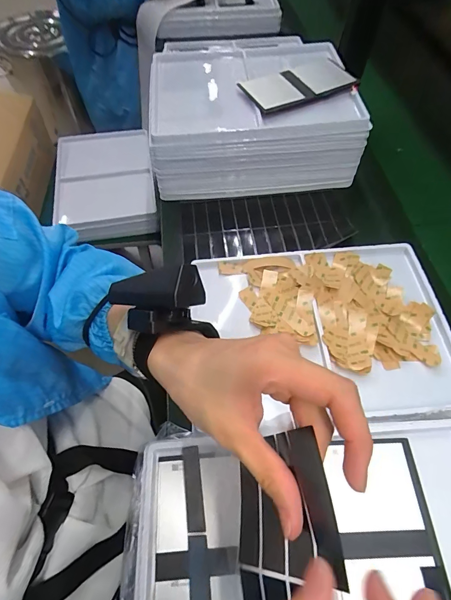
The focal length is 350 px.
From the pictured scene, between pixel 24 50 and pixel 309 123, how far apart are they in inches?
68.67

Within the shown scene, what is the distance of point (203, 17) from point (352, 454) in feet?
3.99

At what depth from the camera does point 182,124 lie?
608mm

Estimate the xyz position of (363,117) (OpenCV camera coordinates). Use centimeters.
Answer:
(19.6, -25.8, 49.1)

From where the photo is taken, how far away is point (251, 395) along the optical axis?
19.2 cm

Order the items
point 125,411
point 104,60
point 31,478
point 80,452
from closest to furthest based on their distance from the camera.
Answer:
point 31,478
point 80,452
point 125,411
point 104,60

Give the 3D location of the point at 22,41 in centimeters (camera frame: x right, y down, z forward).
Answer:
(-94.4, -120.4, 164.3)

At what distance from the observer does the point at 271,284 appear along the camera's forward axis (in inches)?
18.19

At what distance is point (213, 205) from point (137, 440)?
1.298 feet

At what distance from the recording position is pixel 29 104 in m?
0.88

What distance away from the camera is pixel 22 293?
32.9cm

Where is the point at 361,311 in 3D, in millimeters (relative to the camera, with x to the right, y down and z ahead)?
(171, 14, 433)

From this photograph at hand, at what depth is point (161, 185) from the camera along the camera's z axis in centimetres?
57.1

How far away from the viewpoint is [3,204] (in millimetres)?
327

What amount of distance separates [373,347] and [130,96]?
1.16 metres

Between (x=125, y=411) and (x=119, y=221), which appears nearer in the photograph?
(x=125, y=411)

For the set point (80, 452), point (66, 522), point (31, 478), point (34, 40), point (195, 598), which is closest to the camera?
point (195, 598)

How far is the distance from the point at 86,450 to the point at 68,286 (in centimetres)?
21.5

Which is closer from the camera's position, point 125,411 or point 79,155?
point 125,411

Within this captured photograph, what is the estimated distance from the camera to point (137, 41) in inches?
42.39

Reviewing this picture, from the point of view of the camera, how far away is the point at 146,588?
0.29 m

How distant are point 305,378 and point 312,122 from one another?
447mm
